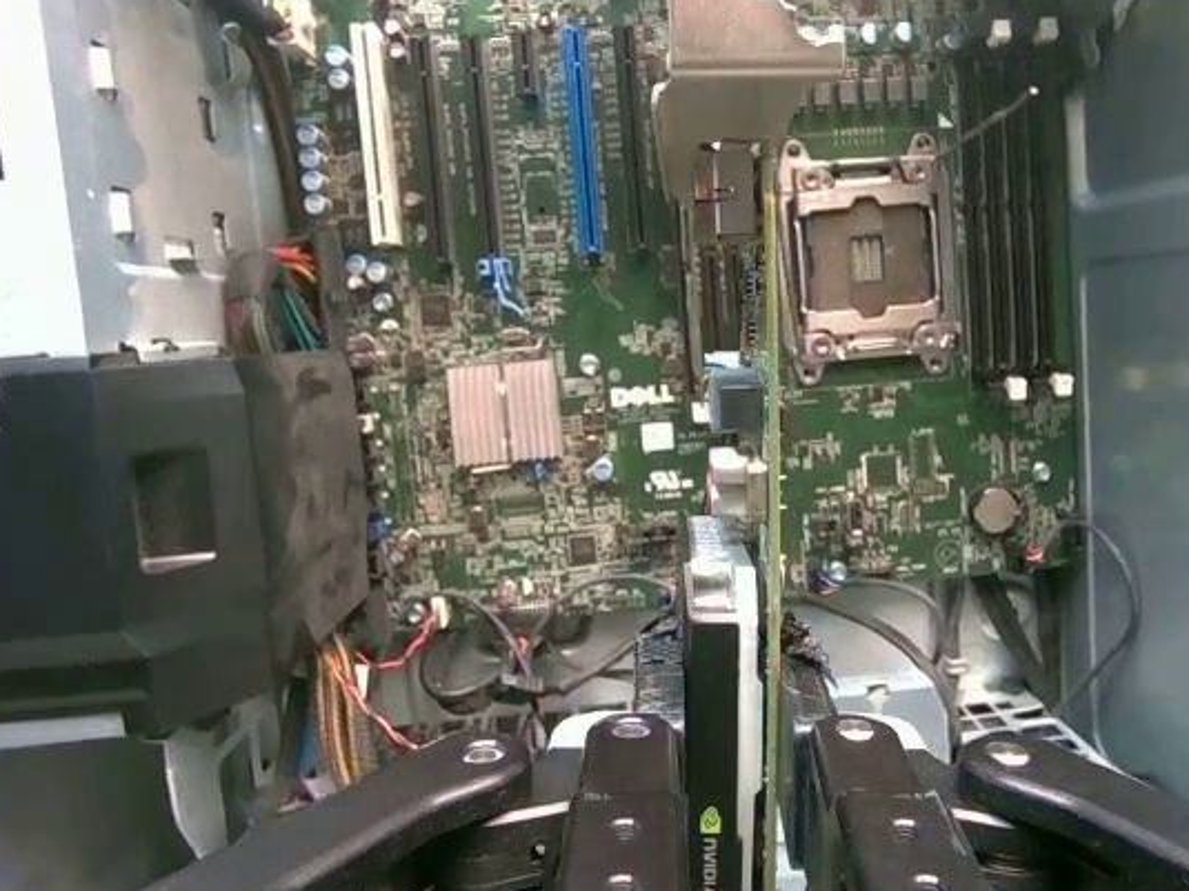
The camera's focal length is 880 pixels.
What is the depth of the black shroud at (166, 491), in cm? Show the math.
Physical size ≈ 9.9 cm
Opposite edges: (163, 363), (174, 729)
Apparent size = sqrt((174 - 163)^2 + (729 - 363)^2) = 366 px
Distance from the camera = focal length * physical size / apparent size = 880 * 9.9 / 366 = 23.8 cm
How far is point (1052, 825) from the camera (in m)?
0.09
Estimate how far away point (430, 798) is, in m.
0.09
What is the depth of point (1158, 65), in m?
0.31
